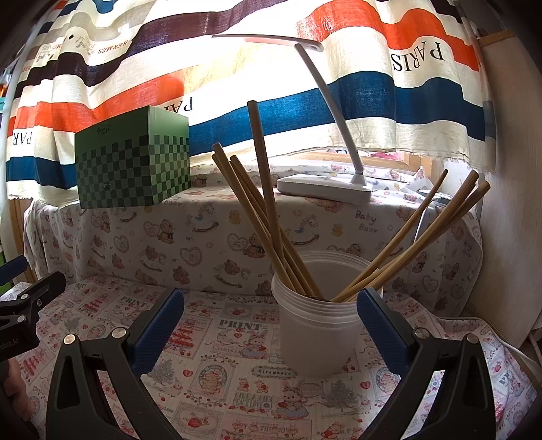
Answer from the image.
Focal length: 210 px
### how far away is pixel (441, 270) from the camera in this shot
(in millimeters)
250 mm, roughly.

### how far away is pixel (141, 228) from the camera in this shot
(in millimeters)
271 mm, roughly.

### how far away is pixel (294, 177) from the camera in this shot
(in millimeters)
288 mm, roughly.

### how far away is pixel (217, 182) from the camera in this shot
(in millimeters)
359 mm, roughly.

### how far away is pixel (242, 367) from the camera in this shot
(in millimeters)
178 mm, roughly.

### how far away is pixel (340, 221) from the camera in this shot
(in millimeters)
257 mm, roughly.

